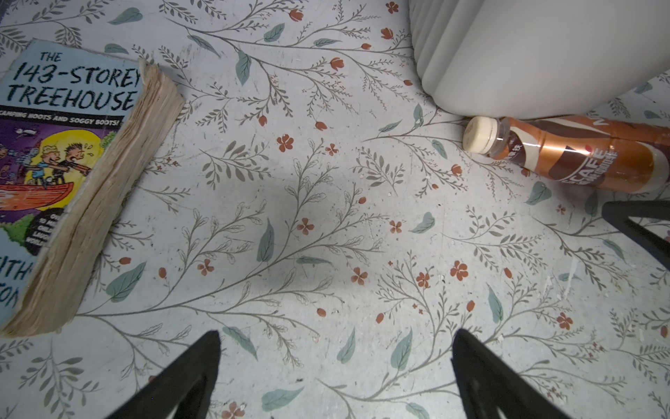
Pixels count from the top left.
(1) How far should the end effector advance along its axis to be level with the bottle seen at (601, 153)?
A) 48 mm
B) 81 mm
C) 228 mm
D) 136 mm
Solution: D) 136 mm
(2) How long is a straight line from the fingertips to the book seen at (89, 108)?
A) 251 mm
B) 530 mm
C) 119 mm
D) 56 mm
Solution: A) 251 mm
(3) Does aligning the hand with the bottle seen at (601, 153) involve moving right?
A) Yes
B) No
Solution: A) Yes
(4) How far up or down in the gripper frame must the TCP shift to be aligned with the bottle seen at (601, 153)?
A) up 38 mm
B) down 38 mm
Solution: A) up 38 mm
